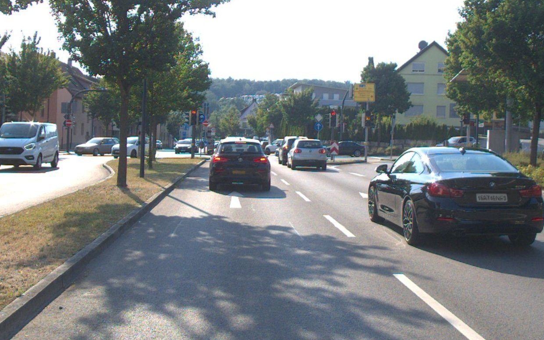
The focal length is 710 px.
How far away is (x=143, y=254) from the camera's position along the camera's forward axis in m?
9.19

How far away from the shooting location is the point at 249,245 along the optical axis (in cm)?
1017

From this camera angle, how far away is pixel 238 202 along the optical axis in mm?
16661

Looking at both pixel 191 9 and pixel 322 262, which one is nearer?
pixel 322 262

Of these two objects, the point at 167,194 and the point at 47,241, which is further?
the point at 167,194

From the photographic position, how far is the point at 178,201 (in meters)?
16.5

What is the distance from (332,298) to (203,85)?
108 ft

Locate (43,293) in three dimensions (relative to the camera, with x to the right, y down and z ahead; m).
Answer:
(-2.04, 1.05, 6.34)

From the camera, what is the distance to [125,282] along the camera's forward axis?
751 cm

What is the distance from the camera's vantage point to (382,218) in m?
12.9

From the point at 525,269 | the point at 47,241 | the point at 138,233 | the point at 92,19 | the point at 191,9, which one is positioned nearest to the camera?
the point at 525,269

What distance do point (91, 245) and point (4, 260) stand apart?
1.48m

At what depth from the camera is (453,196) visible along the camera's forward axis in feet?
31.3

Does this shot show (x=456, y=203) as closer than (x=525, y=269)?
No

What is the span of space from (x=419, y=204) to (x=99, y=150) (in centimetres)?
4965

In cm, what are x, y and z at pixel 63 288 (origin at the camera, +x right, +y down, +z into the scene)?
(-205, 111, 699)

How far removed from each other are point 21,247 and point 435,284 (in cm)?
500

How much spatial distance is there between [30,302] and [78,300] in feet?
1.96

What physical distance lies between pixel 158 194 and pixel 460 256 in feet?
29.9

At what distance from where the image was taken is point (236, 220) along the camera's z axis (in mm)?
13023

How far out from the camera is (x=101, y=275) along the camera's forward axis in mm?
7828

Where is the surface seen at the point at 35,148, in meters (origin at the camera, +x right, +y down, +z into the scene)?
(-9.97, -0.85, 29.69)

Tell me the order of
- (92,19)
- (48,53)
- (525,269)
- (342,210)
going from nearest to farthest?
(525,269) < (342,210) < (92,19) < (48,53)
